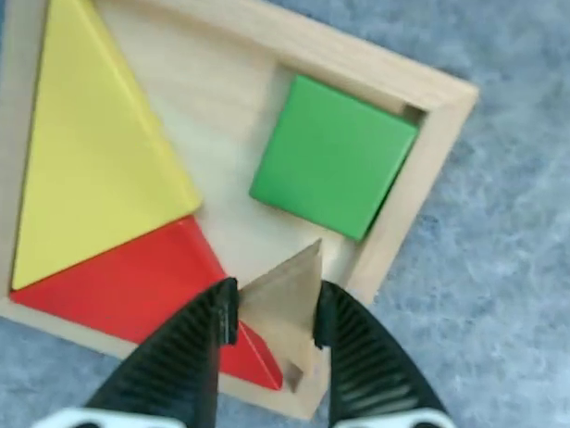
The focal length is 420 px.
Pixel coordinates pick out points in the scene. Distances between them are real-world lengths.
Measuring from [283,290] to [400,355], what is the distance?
3.6cm

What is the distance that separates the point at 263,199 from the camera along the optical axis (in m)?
0.118

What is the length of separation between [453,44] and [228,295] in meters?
0.089

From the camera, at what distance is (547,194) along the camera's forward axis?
0.394ft

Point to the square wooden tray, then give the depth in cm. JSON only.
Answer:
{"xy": [357, 66], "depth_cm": 10.5}

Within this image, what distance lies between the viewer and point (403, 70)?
0.343 ft

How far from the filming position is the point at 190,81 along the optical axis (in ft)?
0.382

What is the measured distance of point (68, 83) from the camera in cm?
11.3

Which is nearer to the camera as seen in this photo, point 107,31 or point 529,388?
point 107,31

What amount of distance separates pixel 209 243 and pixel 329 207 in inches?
1.64

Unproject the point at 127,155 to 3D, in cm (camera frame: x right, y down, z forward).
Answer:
(-4.4, -1.6, 11.8)

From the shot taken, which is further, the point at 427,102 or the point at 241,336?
the point at 241,336

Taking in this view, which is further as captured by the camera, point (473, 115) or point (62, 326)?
point (62, 326)

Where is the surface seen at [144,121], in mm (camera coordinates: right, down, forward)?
(-38, -25, 115)

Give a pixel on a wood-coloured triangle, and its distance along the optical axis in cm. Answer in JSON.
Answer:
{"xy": [289, 285], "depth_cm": 11.4}

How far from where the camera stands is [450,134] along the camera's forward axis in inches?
4.29

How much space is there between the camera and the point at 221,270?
0.134 m

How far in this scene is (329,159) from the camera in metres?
0.112

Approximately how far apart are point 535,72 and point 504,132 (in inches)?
0.65
